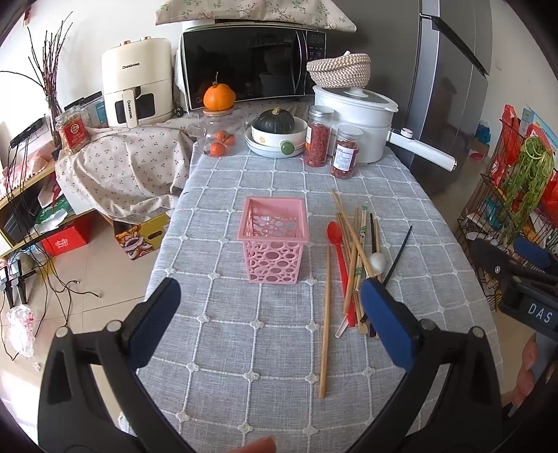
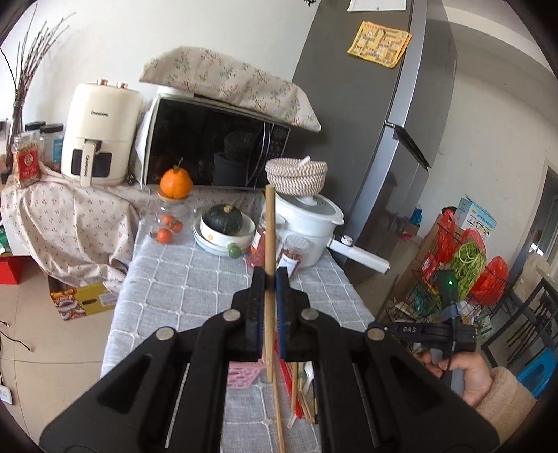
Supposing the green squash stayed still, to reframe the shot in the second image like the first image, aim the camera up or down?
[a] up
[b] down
b

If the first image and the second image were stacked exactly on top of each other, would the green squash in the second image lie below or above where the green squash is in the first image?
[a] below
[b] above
a

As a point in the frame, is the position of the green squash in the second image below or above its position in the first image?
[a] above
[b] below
b

